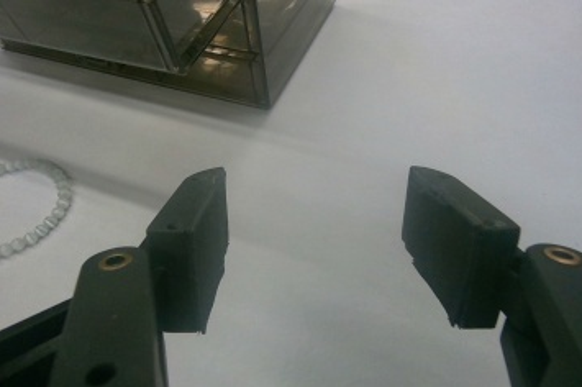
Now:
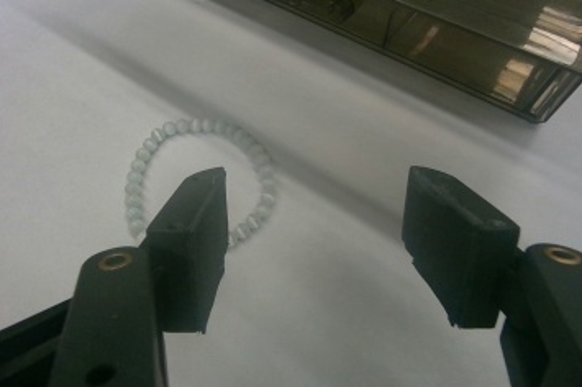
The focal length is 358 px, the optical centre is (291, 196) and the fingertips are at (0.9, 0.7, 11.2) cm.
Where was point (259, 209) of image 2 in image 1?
[55, 212]
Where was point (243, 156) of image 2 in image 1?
[49, 180]
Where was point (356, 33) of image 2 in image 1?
[142, 75]
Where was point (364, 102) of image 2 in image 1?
[146, 122]
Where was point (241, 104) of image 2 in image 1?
[50, 143]
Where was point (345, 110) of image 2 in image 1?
[131, 131]
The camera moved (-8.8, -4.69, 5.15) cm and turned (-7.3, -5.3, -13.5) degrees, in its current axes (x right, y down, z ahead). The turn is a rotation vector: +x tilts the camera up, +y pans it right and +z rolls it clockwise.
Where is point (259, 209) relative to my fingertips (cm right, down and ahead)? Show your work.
Match in image 1: (55, 212)
Lens distortion: small
Corrected for the turn = (55, 212) rotated by (7.3, 5.3, 13.5) degrees = (105, 118)
Disparity in x = 105 - 259 = -154 px
Pixels from centre = 105 - 291 = -186 px
Depth = (focal length * move right - pixels from centre * move ahead) / disparity = (358 * (-8.8) - (-186) * 5.15) / (-154) = (-3150.4 - (-957.9)) / (-154) = -2192.5 / (-154) = 14.2 cm
Right of the camera = (x - centre x) * depth / focal length = (259 - 291) * 14.2 / 358 = -1.3 cm
Down from the camera = (y - centre y) * depth / focal length = (209 - 196) * 14.2 / 358 = 0.5 cm
From the fingertips = (right, down, depth) - fingertips = (-1.3, 0.5, 14.2) - (0.9, 0.7, 11.2) = (-2.2, -0.2, 3.0) cm
Would closing now pinch that exact spot? no
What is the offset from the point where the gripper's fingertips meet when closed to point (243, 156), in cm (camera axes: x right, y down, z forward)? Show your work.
Match in image 1: (49, 180)
Lens distortion: small
Corrected for the turn = (49, 180) rotated by (7.3, 5.3, 13.5) degrees = (105, 85)
Disparity in x = 105 - 243 = -138 px
Pixels from centre = 105 - 291 = -186 px
Depth = (focal length * move right - pixels from centre * move ahead) / disparity = (358 * (-8.8) - (-186) * 5.15) / (-138) = (-3150.4 - (-957.9)) / (-138) = -2192.5 / (-138) = 15.9 cm
Right of the camera = (x - centre x) * depth / focal length = (243 - 291) * 15.9 / 358 = -2.1 cm
Down from the camera = (y - centre y) * depth / focal length = (156 - 196) * 15.9 / 358 = -1.8 cm
From the fingertips = (right, down, depth) - fingertips = (-2.1, -1.8, 15.9) - (0.9, 0.7, 11.2) = (-3.0, -2.5, 4.7) cm
Would closing now pinch that exact spot? no
